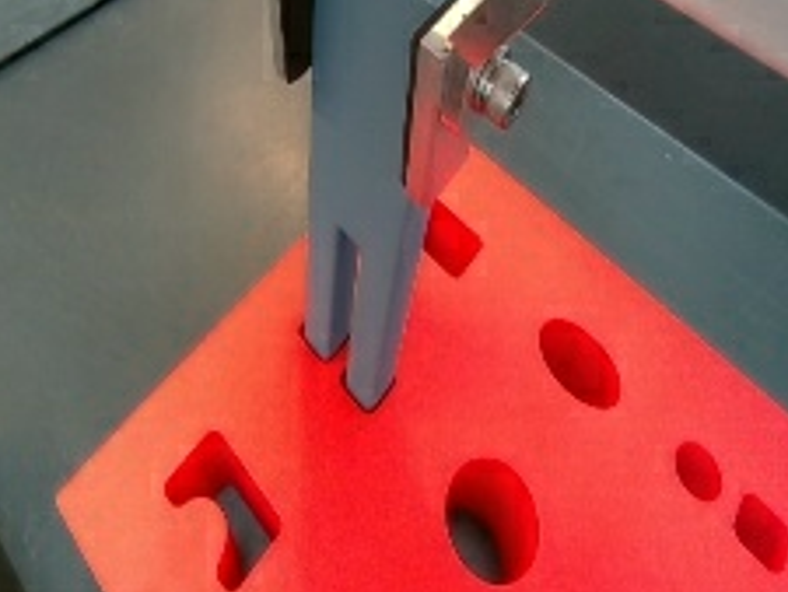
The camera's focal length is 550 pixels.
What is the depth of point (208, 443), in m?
0.217
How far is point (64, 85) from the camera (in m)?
0.372
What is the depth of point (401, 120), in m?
0.134
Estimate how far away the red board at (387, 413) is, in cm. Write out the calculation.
Real span ≈ 26.7 cm
Edges: (138, 413), (782, 413)
Apparent span = 782 - 138 = 644 px
Depth = focal length * real span / apparent span = 550 * 26.7 / 644 = 22.8 cm
